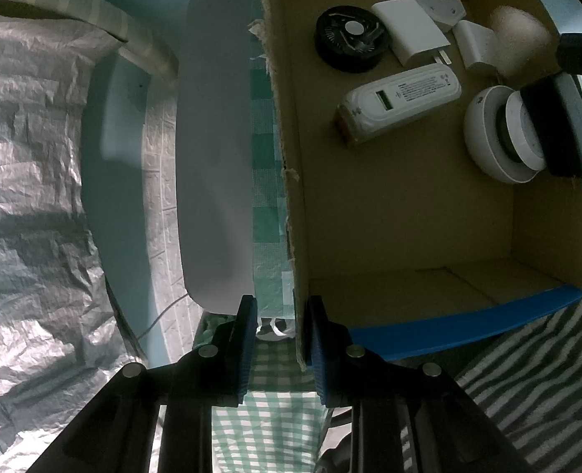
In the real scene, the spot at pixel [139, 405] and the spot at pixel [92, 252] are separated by 0.28 metres, point to point.
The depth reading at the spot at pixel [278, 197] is 0.20 metres.
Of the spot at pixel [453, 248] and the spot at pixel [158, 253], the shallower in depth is the spot at pixel [453, 248].
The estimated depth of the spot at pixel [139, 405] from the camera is 0.05 metres.
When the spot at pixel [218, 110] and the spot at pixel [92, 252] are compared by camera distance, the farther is the spot at pixel [92, 252].
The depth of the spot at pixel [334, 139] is 0.19 metres.
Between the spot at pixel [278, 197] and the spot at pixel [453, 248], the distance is 0.16 metres.
